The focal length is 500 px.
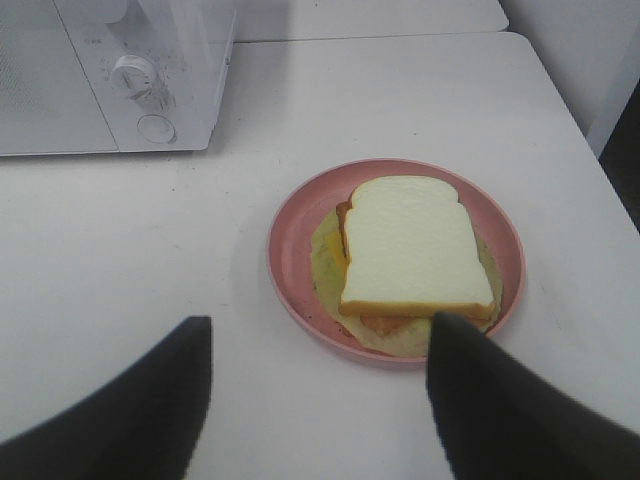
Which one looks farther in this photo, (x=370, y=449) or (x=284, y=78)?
(x=284, y=78)

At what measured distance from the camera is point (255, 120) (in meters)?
0.585

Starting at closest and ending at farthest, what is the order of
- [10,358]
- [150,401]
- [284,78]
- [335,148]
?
[150,401]
[10,358]
[335,148]
[284,78]

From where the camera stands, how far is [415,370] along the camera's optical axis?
36.8cm

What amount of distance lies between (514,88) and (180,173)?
16.01 inches

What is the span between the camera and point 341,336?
1.251 feet

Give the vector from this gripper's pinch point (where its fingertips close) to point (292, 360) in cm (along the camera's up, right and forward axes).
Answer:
(-7.5, -2.1, 25.7)

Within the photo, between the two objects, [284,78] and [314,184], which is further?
[284,78]

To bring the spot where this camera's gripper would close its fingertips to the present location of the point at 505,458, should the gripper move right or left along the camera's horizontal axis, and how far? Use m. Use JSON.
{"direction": "right", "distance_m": 0.029}

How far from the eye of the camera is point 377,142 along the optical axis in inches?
21.67

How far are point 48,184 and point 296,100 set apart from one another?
289mm

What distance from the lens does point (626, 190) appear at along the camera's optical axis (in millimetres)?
603

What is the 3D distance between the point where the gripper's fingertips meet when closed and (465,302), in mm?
256

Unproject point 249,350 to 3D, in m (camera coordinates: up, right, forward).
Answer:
(-0.100, -0.054, 0.385)

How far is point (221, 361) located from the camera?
38.0 centimetres

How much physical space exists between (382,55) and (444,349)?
617 millimetres

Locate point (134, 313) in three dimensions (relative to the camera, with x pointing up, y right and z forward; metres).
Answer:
(-0.076, -0.151, 0.412)

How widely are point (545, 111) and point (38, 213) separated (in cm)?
55.3

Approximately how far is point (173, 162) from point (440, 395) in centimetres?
47.7

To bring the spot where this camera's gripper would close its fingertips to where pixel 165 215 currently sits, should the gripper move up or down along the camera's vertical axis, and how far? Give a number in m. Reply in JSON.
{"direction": "up", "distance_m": 0.036}

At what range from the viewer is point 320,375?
0.369 meters

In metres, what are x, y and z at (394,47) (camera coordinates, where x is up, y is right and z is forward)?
(0.235, 0.102, 0.682)

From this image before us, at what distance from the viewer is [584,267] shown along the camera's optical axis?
1.401 ft

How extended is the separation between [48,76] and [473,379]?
48.8cm

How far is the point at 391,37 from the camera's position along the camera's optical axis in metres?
0.701

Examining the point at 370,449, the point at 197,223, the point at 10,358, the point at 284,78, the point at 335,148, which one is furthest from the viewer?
the point at 284,78

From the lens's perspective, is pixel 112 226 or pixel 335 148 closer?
pixel 112 226
